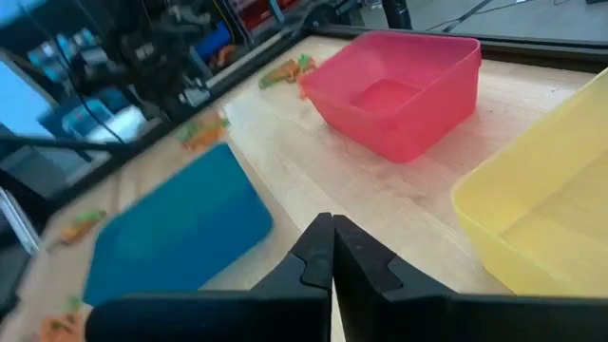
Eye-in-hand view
the yellow basket at (x=530, y=199) ahead of fingertips along the approach axis: 10.0 centimetres
the yellow basket at (x=530, y=199) left-right relation to gripper: right
